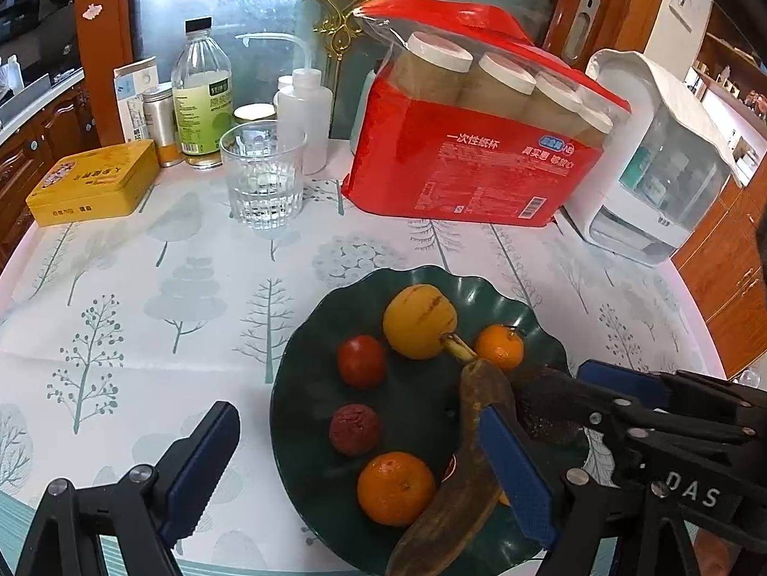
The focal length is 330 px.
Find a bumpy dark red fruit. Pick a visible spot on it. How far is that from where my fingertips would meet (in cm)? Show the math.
Where the fingertips would meet: pixel (354, 403), depth ≈ 13.1 cm
Bumpy dark red fruit: pixel (355, 429), depth ≈ 18.8 cm
Ahead = object depth − fingertip depth = 18.8 − 13.1 = 5.7 cm
Right of the fingertips ≈ 0.0 cm
Down from the fingertips ≈ 3.1 cm
Total distance = √(ahead² + right² + down²) = √(5.7² + 0.0² + 3.1²) = 6.5 cm
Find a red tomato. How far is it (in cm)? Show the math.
Pixel: (362, 362)
Edges: (360, 334), (362, 389)
Span in pixels = √((362 − 360)² + (389 − 334)²) = 55 px
Real span ≈ 3.6 cm
Depth = focal length × real span / span in pixels = 330 × 3.6 / 55 = 21.6 cm
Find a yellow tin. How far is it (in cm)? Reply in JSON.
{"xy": [95, 185], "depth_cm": 26.0}
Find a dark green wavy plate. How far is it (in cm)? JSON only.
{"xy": [304, 383], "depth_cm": 21.1}
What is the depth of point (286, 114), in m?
0.303
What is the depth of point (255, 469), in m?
0.191
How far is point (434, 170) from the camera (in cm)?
28.3
